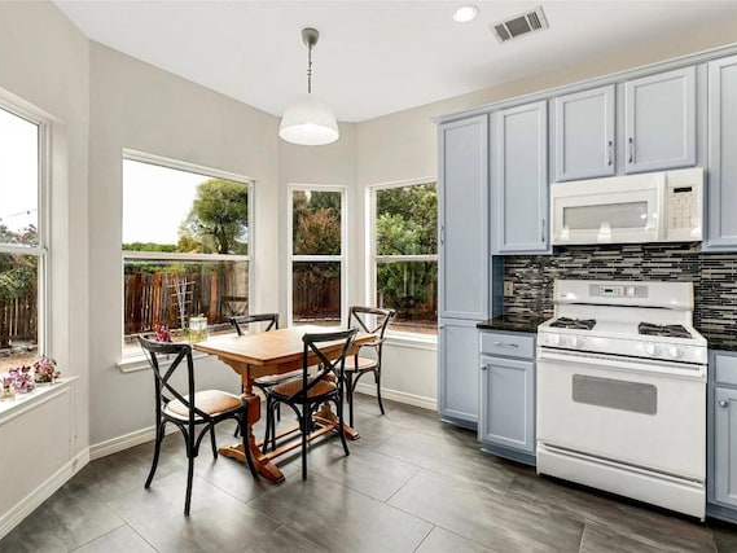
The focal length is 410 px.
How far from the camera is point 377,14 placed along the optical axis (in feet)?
8.05

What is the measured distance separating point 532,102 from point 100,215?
3148 mm

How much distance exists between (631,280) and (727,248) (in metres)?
0.57

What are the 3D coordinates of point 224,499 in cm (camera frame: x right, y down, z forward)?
(-82, 127, 229)

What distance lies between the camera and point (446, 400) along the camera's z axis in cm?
336

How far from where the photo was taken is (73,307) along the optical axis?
8.36ft

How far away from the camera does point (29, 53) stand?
2.18m

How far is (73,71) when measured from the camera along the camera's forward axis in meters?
2.54

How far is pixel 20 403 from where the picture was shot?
2.06m

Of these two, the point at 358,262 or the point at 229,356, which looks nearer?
the point at 229,356

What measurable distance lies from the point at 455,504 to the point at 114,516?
1833mm

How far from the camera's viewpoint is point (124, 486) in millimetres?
2398

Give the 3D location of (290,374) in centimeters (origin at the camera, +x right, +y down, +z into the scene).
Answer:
(-64, 81, 333)

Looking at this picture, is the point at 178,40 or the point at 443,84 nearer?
the point at 178,40

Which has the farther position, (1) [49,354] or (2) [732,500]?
(1) [49,354]

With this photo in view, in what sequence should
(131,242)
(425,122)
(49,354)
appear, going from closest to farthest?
(49,354)
(131,242)
(425,122)

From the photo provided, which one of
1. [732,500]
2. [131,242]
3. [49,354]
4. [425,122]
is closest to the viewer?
[732,500]

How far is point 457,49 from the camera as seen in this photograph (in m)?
2.87

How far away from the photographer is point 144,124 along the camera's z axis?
9.92 ft

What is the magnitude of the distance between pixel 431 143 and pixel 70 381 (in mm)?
3381

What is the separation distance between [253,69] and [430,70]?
1.38m

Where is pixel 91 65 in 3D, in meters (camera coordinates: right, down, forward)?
(-1.89, -1.44, 2.72)

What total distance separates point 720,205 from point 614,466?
160 cm
